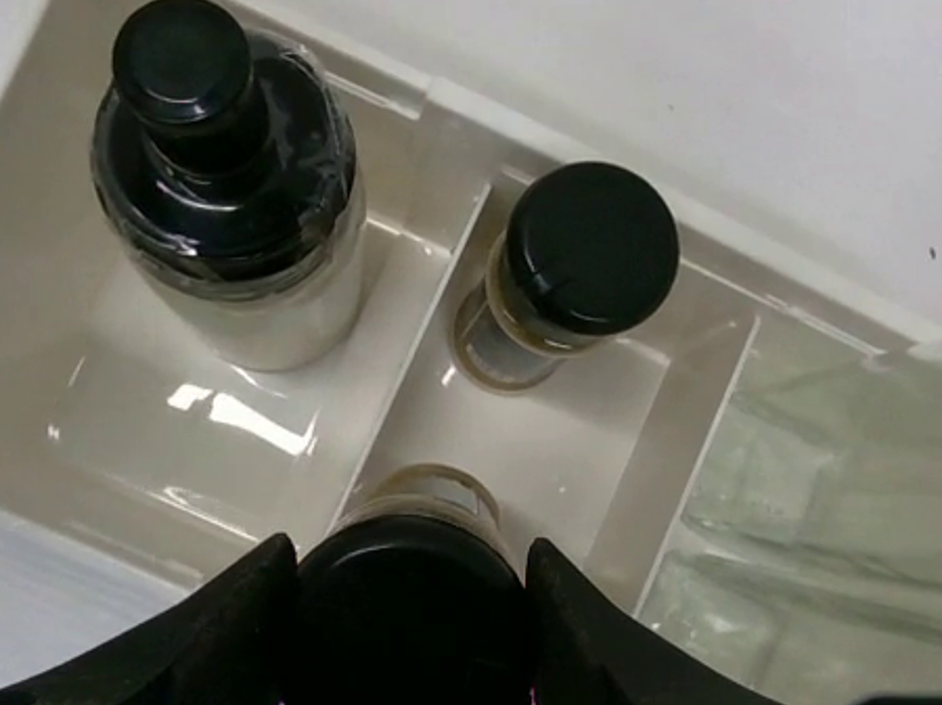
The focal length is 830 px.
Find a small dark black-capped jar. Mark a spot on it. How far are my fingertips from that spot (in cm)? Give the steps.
Where the fingertips would meet: at (409, 556), depth ≈ 14.9 cm
Small dark black-capped jar: at (582, 266), depth ≈ 18.6 cm
Ahead = object depth - fingertip depth = 18.6 - 14.9 = 3.7 cm
Right of the fingertips ≈ 3.8 cm
Down from the fingertips ≈ -6.1 cm
Straight-line distance = sqrt(ahead^2 + right^2 + down^2) = sqrt(3.7^2 + 3.8^2 + (-6.1)^2) = 8.1 cm
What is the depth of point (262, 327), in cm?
21.6
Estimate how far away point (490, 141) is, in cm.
20.9
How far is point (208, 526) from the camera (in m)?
0.279
